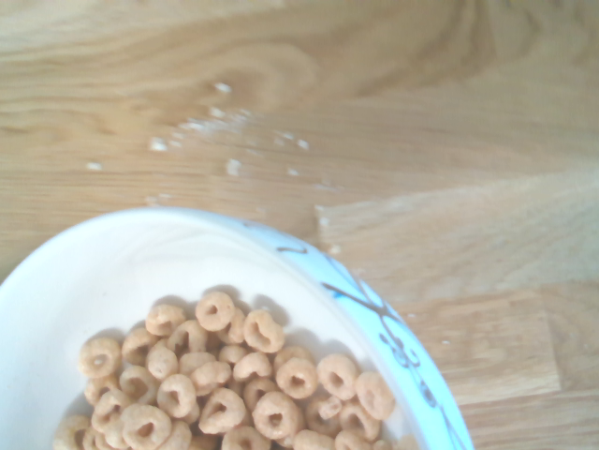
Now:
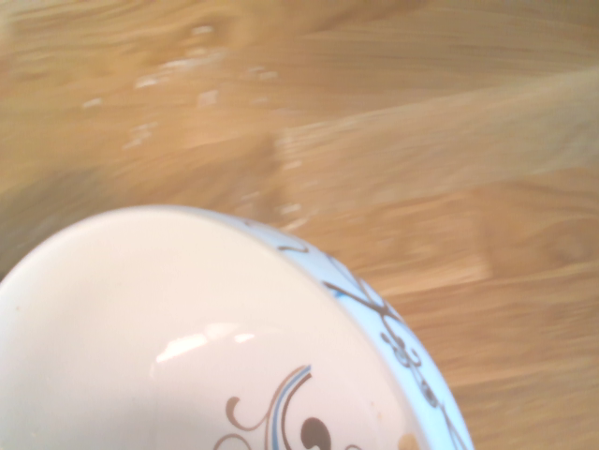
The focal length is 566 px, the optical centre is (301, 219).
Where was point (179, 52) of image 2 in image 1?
[195, 112]
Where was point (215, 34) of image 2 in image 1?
[236, 93]
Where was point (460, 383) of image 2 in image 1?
out of view
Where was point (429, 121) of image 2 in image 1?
[489, 203]
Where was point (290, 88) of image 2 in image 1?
[328, 160]
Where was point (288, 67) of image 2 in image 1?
[325, 134]
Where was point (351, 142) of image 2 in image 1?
[399, 226]
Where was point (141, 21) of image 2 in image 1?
[150, 73]
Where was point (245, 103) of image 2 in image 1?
[274, 176]
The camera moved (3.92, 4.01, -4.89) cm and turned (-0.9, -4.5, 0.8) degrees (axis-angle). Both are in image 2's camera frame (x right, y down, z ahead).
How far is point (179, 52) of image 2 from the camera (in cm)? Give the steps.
In image 1: (195, 112)
Lens distortion: small
Without the rotation = (195, 112) rotated by (0.9, 4.5, -0.8) degrees = (239, 105)
Shift in x = 239 − 179 = 60 px
Pixels from centre = 239 − 301 = -62 px
Depth = (focal length × move right − pixels from centre × move ahead) ÷ shift = (566 × 3.92 − (-62) × (-4.89)) ÷ 60 = (2218.72 − 303.18) ÷ 60 = 1915.54 ÷ 60 = 31.9 cm
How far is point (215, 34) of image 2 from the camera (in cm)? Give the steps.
In image 1: (236, 93)
Lens distortion: small
Without the rotation = (236, 93) rotated by (0.9, 4.5, -0.8) degrees = (279, 85)
Shift in x = 279 − 215 = 64 px
Pixels from centre = 279 − 301 = -22 px
Depth = (focal length × move right − pixels from centre × move ahead) ÷ shift = (566 × 3.92 − (-22) × (-4.89)) ÷ 64 = (2218.72 − 107.58) ÷ 64 = 2111.14 ÷ 64 = 33.0 cm
